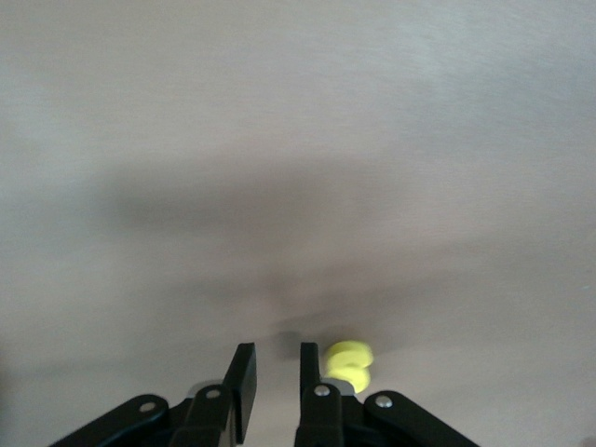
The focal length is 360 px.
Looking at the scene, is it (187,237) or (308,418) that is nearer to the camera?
(308,418)

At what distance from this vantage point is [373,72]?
0.142 metres

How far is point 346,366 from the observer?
0.167m

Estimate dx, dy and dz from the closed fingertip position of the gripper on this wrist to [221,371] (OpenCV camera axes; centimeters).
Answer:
(-2.9, 0.9, 1.5)

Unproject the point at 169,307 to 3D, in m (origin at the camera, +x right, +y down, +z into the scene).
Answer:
(-0.062, 0.038, 0.170)

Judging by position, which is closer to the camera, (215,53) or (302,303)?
(215,53)

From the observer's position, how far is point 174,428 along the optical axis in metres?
0.107

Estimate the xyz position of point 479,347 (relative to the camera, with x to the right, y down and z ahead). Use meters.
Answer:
(0.086, 0.058, 0.173)

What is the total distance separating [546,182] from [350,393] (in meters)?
0.122

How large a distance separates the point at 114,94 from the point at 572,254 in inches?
8.24

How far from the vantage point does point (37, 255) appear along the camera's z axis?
0.165m

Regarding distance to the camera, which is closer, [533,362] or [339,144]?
[339,144]

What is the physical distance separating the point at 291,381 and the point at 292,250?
0.225 ft

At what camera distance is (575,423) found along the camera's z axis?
0.184 meters

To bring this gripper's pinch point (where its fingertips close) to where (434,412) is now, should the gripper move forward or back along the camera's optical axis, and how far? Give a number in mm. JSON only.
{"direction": "forward", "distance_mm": 19}

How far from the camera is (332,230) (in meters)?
0.159

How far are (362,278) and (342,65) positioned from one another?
3.59 inches

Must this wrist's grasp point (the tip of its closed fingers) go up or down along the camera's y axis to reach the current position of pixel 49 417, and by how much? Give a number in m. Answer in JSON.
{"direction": "down", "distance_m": 0.038}

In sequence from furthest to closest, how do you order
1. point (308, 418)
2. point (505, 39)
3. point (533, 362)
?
1. point (533, 362)
2. point (505, 39)
3. point (308, 418)

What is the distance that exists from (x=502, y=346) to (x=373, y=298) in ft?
0.225

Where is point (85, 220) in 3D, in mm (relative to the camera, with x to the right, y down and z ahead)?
(-96, -3, 160)

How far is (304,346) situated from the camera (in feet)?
0.507

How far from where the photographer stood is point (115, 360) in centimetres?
17.8

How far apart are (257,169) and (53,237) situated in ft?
0.324

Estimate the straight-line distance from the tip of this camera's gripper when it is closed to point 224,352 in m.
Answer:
0.029

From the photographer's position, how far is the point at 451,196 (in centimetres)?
15.5

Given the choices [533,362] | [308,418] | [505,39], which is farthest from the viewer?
[533,362]
